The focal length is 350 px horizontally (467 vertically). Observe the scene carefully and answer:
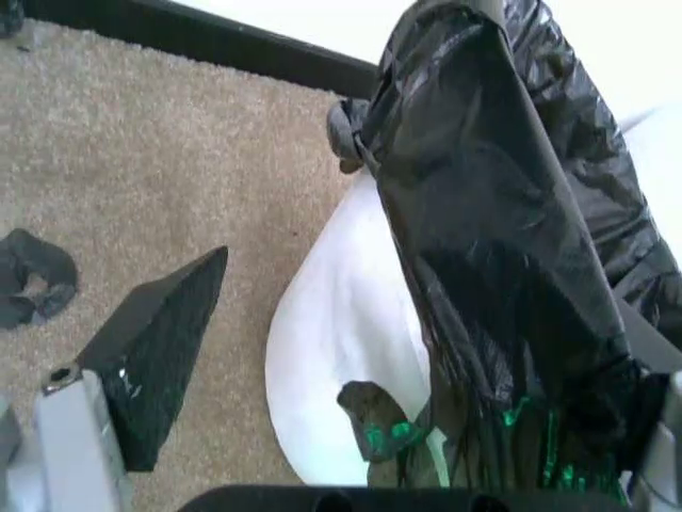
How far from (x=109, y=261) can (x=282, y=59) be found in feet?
0.946

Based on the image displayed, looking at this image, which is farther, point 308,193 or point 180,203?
point 308,193

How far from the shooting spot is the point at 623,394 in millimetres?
80

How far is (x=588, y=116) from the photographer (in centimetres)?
25.8

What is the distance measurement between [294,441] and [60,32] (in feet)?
1.288

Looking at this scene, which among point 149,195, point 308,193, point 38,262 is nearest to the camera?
point 38,262

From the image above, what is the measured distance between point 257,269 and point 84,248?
0.163 meters

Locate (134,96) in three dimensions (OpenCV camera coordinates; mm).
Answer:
(-227, -135, 378)

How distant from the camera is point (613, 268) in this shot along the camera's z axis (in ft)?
0.897

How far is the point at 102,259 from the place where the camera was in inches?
12.58

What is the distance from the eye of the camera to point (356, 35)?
470 mm

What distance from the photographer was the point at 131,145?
0.362 m

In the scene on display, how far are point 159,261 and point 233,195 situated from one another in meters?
0.102

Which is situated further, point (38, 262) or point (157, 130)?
point (157, 130)

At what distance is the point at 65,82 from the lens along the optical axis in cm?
34.3

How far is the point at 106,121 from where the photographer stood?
0.356 m

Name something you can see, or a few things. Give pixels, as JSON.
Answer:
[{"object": "bag", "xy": [501, 214]}]

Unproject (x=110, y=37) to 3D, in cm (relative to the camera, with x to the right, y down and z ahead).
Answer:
(-25.4, -18.4, 37.7)
